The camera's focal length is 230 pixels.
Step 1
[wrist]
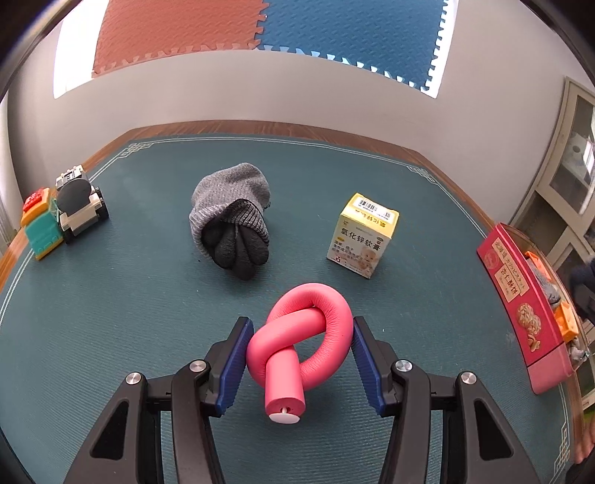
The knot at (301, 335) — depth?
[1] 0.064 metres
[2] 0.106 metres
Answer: 2
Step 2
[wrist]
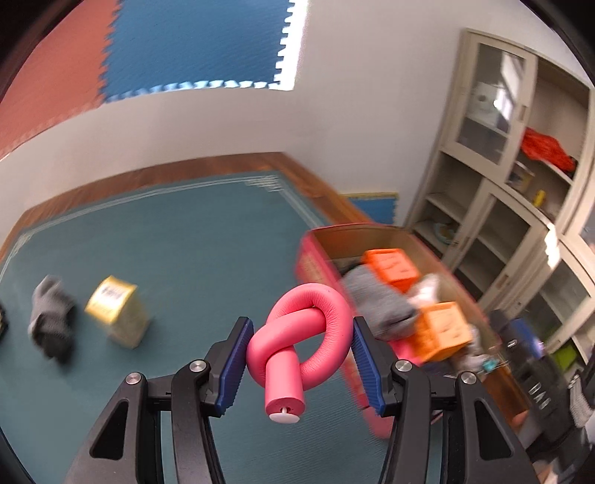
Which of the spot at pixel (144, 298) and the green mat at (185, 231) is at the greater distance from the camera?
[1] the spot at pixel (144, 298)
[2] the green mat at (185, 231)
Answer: 2
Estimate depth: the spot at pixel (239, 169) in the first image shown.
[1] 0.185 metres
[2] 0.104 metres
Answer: 1
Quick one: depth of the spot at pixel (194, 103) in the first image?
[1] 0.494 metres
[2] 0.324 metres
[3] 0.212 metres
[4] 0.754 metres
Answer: 1
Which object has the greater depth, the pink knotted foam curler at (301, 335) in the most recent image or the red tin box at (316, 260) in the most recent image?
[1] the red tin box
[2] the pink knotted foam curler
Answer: 1
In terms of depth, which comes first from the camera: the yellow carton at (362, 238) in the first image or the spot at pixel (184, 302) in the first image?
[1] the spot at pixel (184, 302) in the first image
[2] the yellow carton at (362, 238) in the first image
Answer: 1
